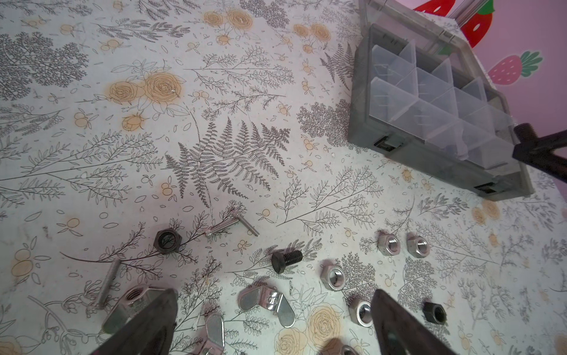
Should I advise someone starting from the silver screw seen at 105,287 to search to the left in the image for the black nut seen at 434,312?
no
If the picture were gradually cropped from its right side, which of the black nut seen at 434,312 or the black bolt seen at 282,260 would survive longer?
the black bolt
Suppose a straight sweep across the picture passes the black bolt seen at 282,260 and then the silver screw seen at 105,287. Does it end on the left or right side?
left
